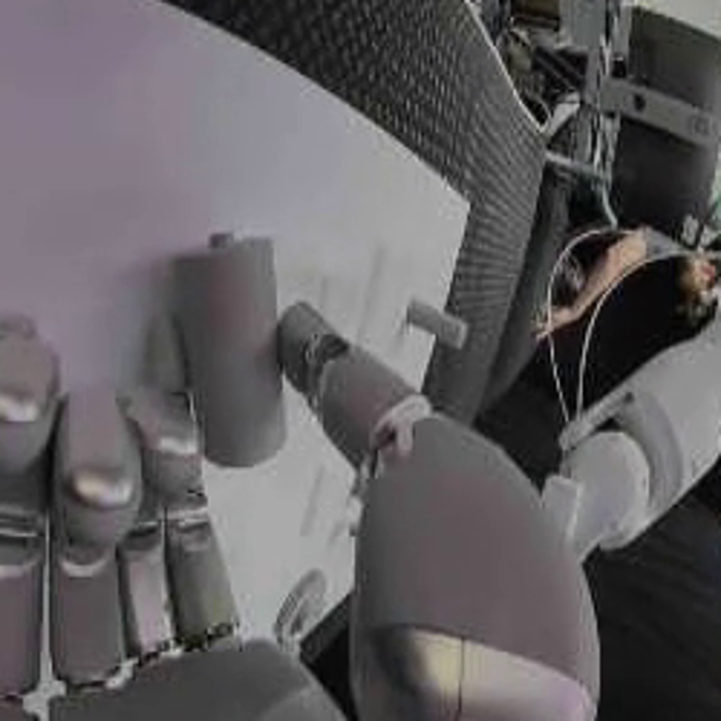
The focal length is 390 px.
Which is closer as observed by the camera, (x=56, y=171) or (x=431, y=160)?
(x=56, y=171)

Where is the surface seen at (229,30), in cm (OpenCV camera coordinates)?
(-3.9, -9.6, 11.6)

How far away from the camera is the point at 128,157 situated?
9.8cm

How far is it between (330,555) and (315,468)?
123mm

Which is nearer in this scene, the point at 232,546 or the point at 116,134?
the point at 116,134

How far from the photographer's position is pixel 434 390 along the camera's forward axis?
0.449 meters

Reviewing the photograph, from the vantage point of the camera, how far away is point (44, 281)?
0.085 metres

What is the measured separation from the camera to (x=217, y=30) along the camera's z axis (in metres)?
0.112

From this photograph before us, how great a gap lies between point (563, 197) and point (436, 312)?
4.449 ft

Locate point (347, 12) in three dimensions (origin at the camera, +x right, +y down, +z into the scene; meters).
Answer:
(0.003, -0.134, 0.164)

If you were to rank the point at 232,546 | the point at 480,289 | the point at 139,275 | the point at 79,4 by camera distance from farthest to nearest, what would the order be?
the point at 480,289, the point at 232,546, the point at 139,275, the point at 79,4

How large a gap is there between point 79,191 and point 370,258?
16.9 centimetres

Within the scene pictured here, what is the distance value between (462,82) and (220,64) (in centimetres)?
24.1

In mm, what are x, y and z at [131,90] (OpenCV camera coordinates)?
(-63, -68, 93)

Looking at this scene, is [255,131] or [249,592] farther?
[249,592]

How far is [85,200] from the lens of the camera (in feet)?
0.295

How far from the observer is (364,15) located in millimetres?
174

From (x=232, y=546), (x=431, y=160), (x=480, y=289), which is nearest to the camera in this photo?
(x=232, y=546)

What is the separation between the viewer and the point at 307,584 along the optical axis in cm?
30.8

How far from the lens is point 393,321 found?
0.922 ft

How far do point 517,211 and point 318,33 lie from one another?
19.10 inches

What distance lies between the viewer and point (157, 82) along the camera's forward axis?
0.325 ft

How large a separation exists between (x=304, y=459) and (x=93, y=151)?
187mm
